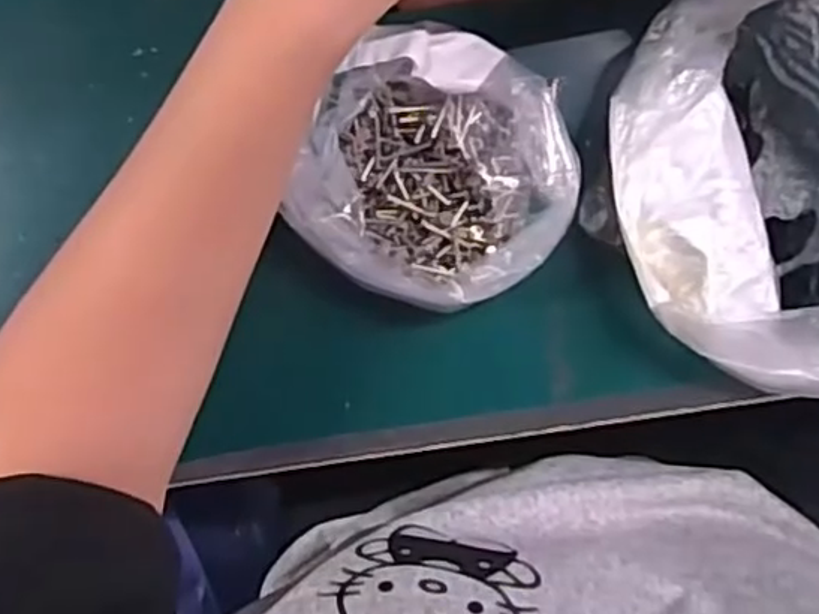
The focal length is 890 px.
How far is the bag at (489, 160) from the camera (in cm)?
33.6
